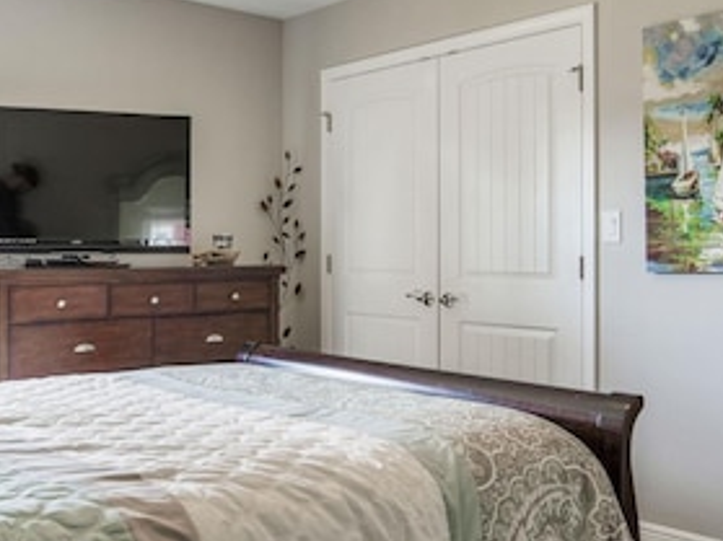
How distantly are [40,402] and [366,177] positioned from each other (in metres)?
2.56

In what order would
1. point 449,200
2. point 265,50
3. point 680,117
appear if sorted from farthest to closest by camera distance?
point 265,50 → point 449,200 → point 680,117

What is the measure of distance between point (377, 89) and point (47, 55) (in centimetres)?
155

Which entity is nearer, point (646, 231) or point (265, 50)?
point (646, 231)

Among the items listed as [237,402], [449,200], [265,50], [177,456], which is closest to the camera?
[177,456]

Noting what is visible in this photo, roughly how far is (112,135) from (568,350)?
2.23 metres

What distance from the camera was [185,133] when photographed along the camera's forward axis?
438 centimetres

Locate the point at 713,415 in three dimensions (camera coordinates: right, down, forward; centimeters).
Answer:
(122, 50, 320)

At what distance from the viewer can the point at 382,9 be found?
4.41m

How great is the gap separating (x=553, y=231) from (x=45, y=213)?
2163 mm

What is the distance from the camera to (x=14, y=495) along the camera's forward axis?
1410 mm

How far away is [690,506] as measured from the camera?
129 inches

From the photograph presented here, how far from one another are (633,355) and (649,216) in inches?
20.7

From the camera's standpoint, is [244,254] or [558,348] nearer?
[558,348]

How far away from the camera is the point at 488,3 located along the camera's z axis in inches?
154

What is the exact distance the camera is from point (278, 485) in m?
1.56

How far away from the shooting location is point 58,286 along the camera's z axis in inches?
143

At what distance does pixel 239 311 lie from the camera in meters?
4.19

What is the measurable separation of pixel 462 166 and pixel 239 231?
135cm

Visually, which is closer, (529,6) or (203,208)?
(529,6)

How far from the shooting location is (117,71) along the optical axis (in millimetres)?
4318

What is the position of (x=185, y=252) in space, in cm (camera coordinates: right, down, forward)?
(-88, -9, 448)

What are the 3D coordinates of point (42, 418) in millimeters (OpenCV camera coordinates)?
(-730, 338, 2052)
